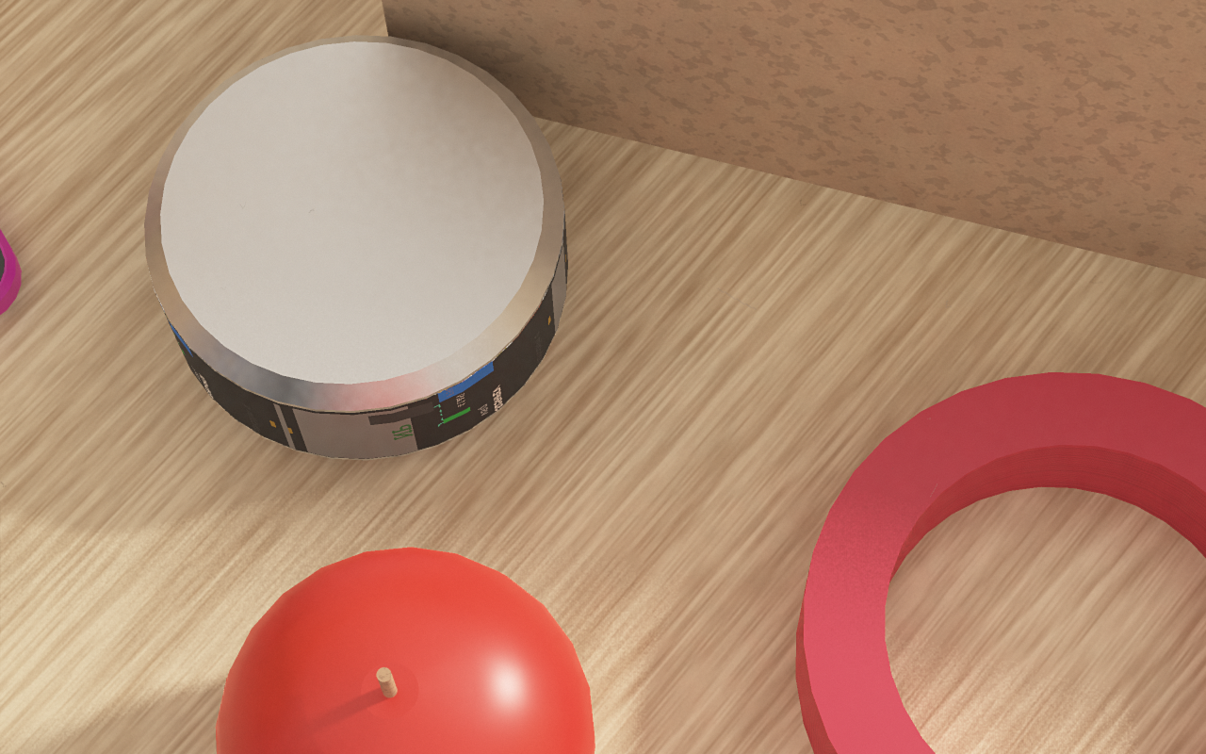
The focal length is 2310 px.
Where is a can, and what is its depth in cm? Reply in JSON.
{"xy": [360, 246], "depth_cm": 46.1}
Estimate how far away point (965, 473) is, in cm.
45.2
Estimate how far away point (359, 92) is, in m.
0.474
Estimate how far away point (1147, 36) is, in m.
0.419
